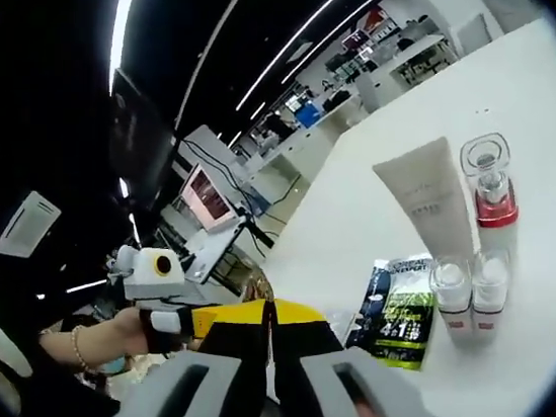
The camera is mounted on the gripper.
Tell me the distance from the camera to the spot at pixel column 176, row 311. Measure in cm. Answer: About 17.0 cm.
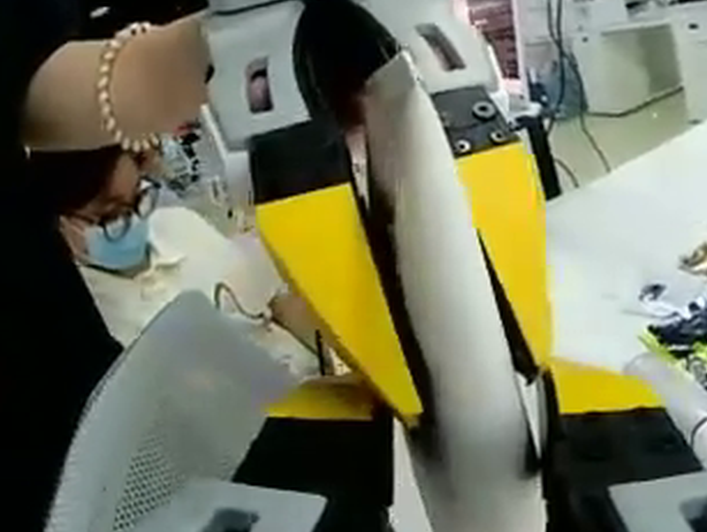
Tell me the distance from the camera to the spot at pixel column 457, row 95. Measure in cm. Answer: About 11.2 cm.
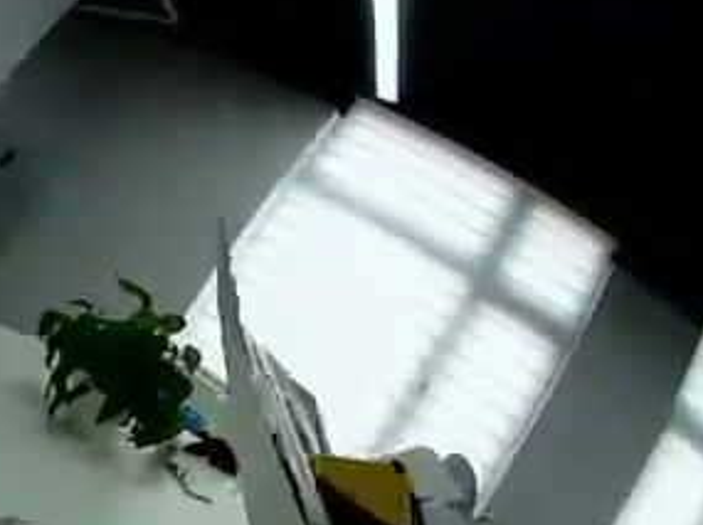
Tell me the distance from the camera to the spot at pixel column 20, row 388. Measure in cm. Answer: About 97.6 cm.
